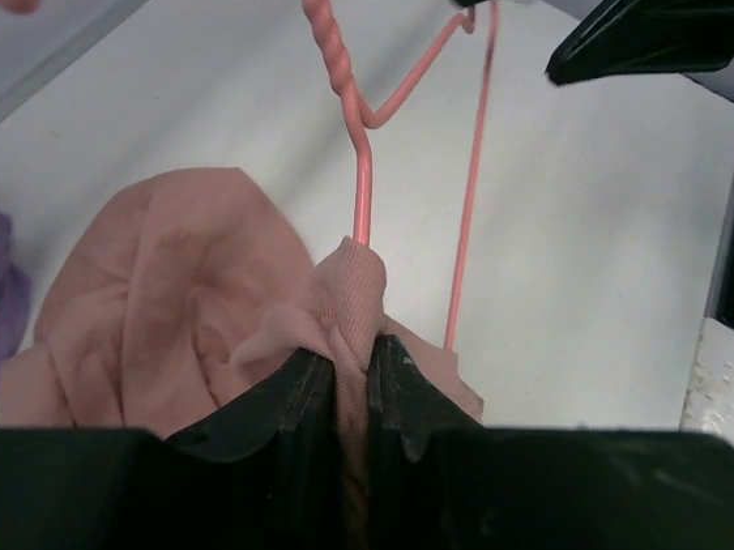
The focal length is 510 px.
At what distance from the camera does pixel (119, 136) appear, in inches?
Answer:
19.3
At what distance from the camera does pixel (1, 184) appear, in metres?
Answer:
0.451
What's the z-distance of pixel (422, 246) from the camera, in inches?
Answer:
19.8
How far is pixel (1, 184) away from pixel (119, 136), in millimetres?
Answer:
108
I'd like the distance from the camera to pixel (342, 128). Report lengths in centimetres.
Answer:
54.2
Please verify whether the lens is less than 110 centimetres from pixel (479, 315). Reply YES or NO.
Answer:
YES
